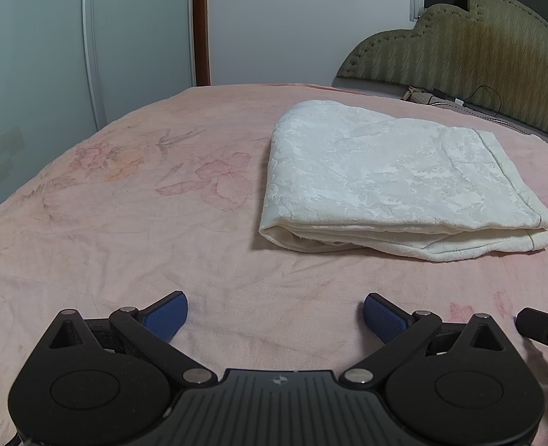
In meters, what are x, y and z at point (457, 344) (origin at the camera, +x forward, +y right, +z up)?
(0.065, 0.057, -0.037)

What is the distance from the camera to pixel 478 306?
0.130 m

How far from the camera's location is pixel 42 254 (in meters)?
0.151

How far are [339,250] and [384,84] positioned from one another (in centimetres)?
140.0

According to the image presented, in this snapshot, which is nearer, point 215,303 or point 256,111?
point 215,303

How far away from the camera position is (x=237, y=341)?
122 mm

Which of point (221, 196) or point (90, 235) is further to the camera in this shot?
point (221, 196)

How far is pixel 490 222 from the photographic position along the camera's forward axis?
5.96 inches

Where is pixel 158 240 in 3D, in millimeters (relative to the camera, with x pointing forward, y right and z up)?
(177, -79, -11)

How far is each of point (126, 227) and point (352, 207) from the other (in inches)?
6.27

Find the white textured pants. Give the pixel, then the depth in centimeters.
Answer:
[393,179], 20.9 centimeters

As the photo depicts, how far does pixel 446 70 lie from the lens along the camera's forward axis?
1050 mm

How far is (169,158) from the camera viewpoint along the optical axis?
0.916 feet

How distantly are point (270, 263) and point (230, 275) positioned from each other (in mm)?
25

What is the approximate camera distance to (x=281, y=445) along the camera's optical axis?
4.0cm

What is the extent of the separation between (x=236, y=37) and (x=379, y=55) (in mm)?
758

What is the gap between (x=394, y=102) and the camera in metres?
0.566

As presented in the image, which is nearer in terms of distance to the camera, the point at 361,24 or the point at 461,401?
the point at 461,401

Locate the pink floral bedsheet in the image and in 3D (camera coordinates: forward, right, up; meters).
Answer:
(135,224), at (0.189, -0.104, 0.000)
